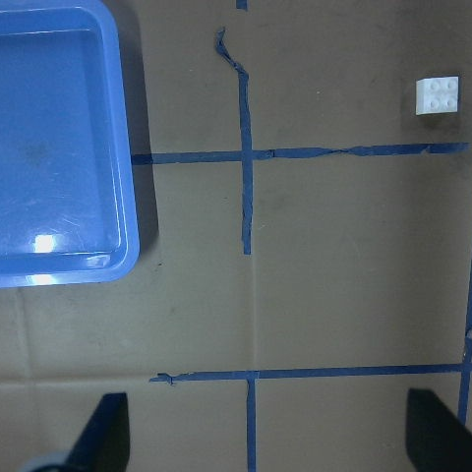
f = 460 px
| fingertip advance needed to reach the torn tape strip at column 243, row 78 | 30.0 cm |
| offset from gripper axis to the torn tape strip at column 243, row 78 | left 0.1 cm, then up 17.7 cm |
